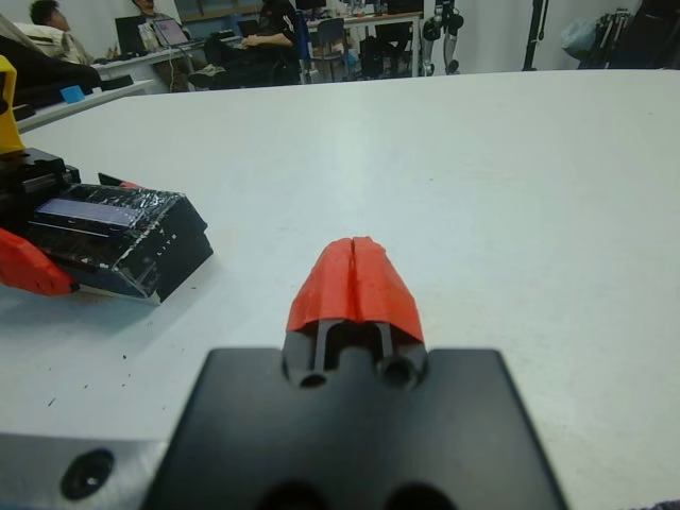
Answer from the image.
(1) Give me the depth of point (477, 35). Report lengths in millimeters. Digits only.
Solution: 2464
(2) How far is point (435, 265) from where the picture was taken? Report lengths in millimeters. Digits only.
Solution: 161
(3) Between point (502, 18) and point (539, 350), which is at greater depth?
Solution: point (502, 18)
